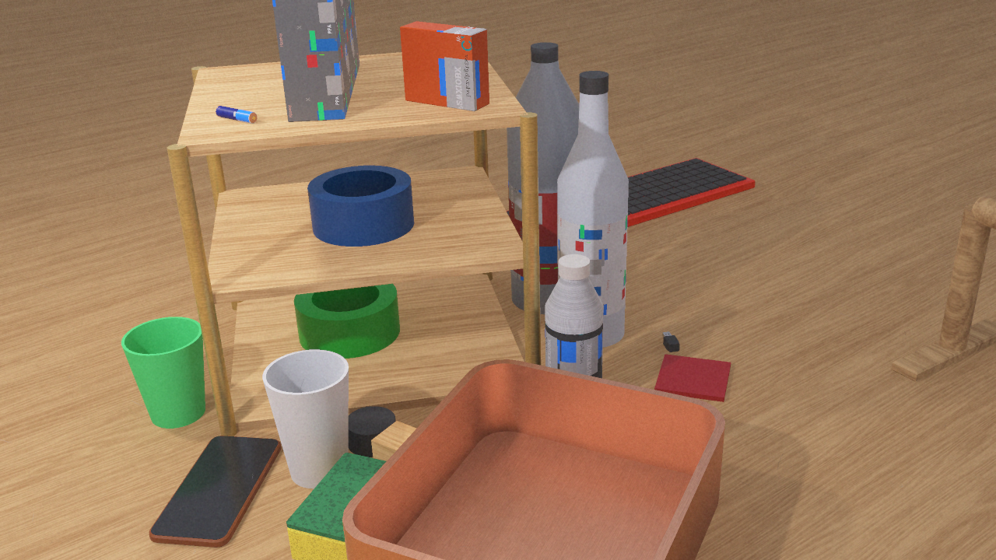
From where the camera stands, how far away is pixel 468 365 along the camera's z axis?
3.543ft

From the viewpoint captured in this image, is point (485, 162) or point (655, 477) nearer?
point (655, 477)

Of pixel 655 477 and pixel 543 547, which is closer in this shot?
pixel 543 547

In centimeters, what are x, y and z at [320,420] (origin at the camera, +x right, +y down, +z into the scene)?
(-15.5, 12.3, 87.7)

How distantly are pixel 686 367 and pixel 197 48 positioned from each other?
182.1 cm

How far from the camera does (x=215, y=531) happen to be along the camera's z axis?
855 mm

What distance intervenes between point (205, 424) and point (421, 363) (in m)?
0.231

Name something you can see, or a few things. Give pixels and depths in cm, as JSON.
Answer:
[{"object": "bottle", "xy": [596, 204], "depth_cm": 104.6}, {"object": "cup", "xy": [168, 372], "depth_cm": 97.2}]

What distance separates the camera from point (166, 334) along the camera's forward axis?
102.9cm

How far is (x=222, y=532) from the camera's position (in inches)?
33.63

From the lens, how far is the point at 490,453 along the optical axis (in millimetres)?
951

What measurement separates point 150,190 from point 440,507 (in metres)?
0.950

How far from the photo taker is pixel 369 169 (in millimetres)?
1080

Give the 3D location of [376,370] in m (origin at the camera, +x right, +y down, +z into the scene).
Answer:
(-0.131, 0.097, 1.077)

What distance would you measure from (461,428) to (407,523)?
0.357 ft

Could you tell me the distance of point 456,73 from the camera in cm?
92.2

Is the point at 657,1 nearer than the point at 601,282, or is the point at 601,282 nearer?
the point at 601,282

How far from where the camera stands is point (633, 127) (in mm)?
1817
